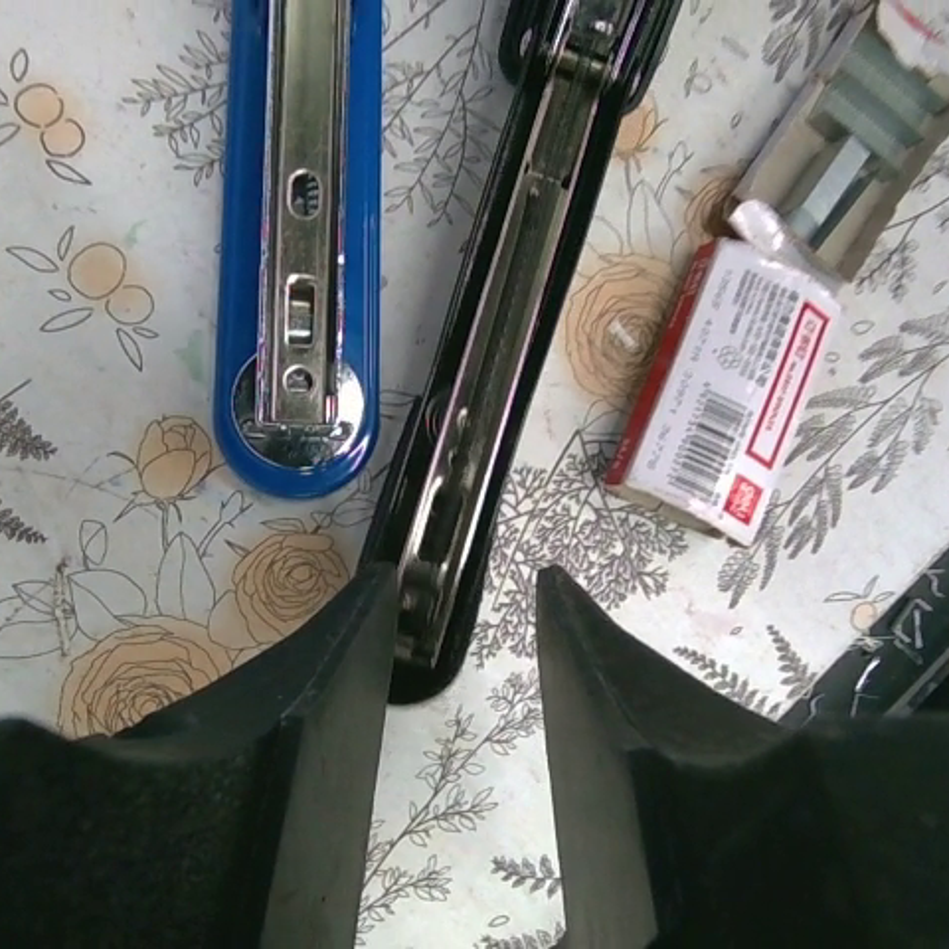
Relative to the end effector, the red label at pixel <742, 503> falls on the right.
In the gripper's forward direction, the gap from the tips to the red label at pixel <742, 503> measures 3 centimeters.
